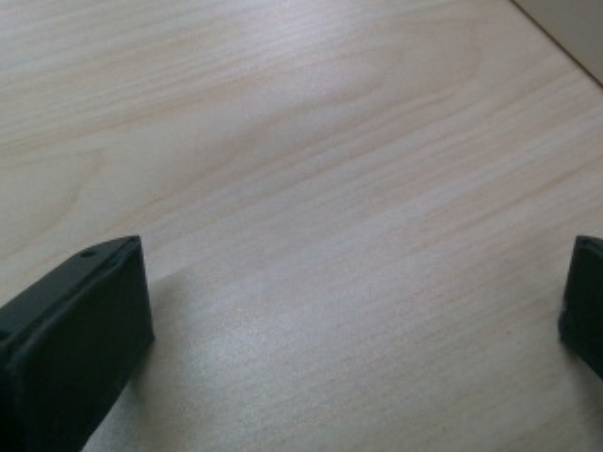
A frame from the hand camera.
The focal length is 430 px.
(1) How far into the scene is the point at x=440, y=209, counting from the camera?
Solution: The depth is 119 mm.
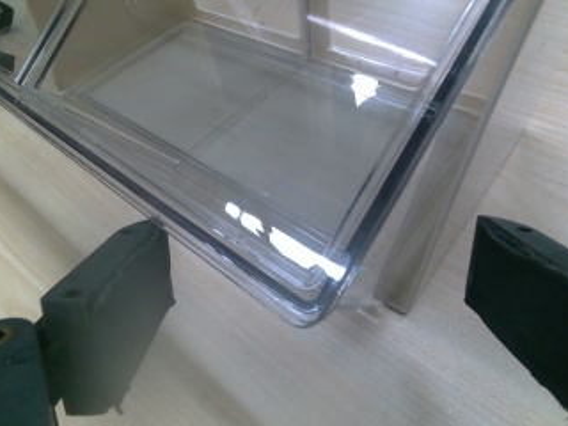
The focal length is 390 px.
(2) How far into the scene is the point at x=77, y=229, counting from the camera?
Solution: The depth is 199 mm.
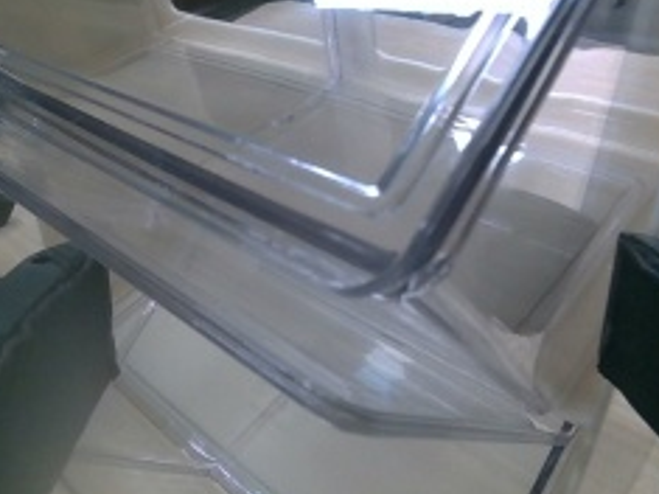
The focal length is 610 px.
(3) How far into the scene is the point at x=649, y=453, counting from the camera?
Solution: The depth is 245 mm.
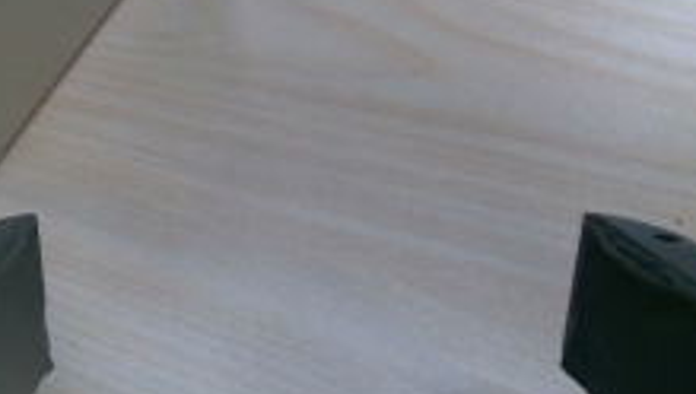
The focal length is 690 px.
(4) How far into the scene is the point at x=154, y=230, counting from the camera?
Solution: The depth is 150 mm.
